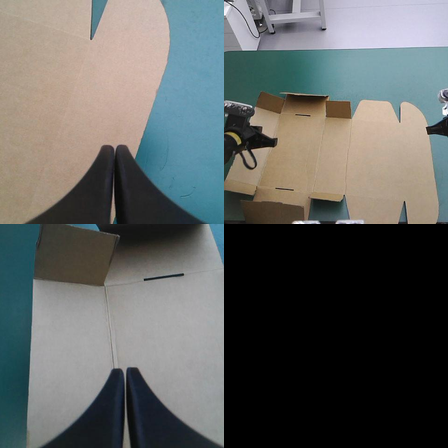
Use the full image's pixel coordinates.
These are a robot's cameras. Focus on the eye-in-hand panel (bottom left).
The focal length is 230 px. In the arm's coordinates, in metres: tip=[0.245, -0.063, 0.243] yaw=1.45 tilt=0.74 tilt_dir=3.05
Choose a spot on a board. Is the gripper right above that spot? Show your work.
Board: at (176, 340)
Where the gripper would land: (130, 403)
Error right in the image: about 0.067 m
Error up in the image: about 0.079 m
Image right, in the arm's axes = (cos(yaw), sin(yaw)) = (cos(1.45), sin(1.45)) = (0.121, 0.993)
Image up, in the arm's axes = (-sin(yaw), cos(yaw)) = (-0.993, 0.121)
Move = error right * image right + error up * image up = 0.067 * (0.121, 0.993) + 0.079 * (-0.993, 0.121) = (-0.070, 0.076) m
Goal = tip + move = (0.245, -0.063) + (-0.070, 0.076) = (0.175, 0.013) m
Length of the move = sqrt((-0.070)^2 + 0.076^2) = 0.103 m
Lined up (within 0.02 m)? 0.103 >= 0.02, so no
